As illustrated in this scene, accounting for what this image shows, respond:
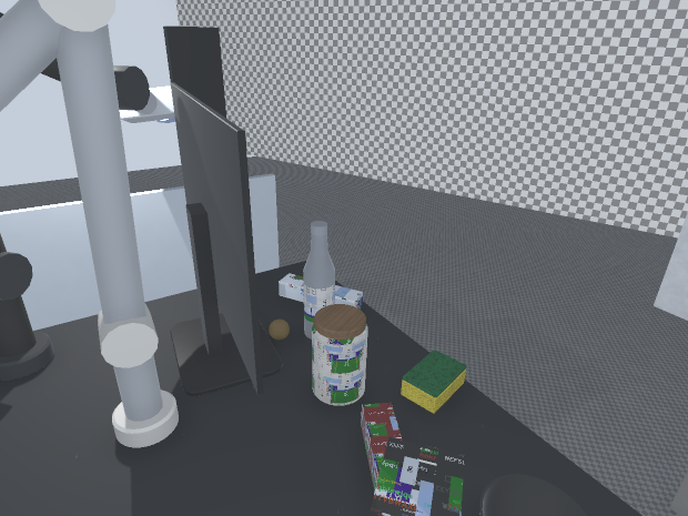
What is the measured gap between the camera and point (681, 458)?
1595 mm

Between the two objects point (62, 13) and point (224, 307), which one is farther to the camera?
point (224, 307)

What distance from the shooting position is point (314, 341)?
2.269 feet

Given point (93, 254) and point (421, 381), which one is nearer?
point (93, 254)

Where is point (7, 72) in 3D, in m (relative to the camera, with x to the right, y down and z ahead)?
(-0.322, -0.177, 0.431)

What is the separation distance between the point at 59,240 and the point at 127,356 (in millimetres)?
623

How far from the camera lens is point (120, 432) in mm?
631

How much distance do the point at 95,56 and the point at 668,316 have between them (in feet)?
9.330

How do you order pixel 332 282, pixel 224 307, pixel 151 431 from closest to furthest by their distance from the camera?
pixel 151 431, pixel 224 307, pixel 332 282

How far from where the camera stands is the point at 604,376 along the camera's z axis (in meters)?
1.979

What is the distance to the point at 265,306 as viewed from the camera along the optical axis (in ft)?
3.236

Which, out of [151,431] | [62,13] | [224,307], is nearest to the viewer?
[62,13]

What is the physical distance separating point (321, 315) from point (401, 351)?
0.229 meters

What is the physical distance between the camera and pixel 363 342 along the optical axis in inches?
27.07

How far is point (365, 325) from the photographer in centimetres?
69.3

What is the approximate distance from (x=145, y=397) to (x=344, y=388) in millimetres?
286

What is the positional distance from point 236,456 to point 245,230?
0.345m

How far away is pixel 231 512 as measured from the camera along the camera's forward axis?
560 mm

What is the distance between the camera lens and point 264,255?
1370 mm

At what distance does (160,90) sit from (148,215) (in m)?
0.324

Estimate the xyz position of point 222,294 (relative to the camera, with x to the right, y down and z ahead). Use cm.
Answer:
(-19.2, 5.8, 71.6)

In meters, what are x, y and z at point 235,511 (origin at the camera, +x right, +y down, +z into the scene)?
(-0.134, 0.313, 0.561)

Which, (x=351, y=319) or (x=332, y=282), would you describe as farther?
(x=332, y=282)
